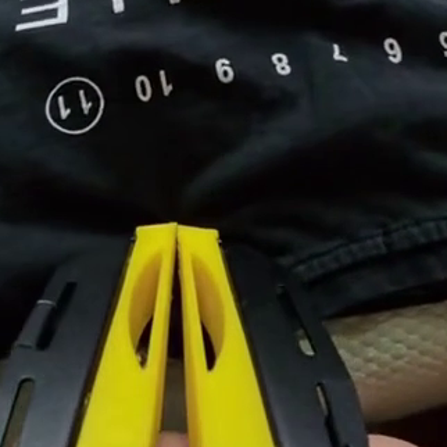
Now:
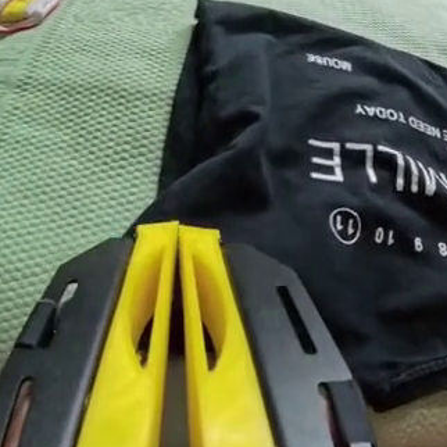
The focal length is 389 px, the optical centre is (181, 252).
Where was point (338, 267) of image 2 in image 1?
[67, 174]
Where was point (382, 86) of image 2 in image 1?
out of view
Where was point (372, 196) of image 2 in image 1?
[113, 34]
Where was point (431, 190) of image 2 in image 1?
out of view
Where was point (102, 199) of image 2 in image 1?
out of view
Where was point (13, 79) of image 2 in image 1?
out of view
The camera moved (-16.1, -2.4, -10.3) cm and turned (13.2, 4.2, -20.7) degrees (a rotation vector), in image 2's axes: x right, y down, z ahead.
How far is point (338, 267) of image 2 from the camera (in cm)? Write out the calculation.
Match in image 1: (67, 174)
Lens distortion: too large to triangulate
Depth: about 26.1 cm
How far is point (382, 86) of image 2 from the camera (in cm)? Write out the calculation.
Match in image 1: out of view, so can't triangulate
Depth: about 33.1 cm
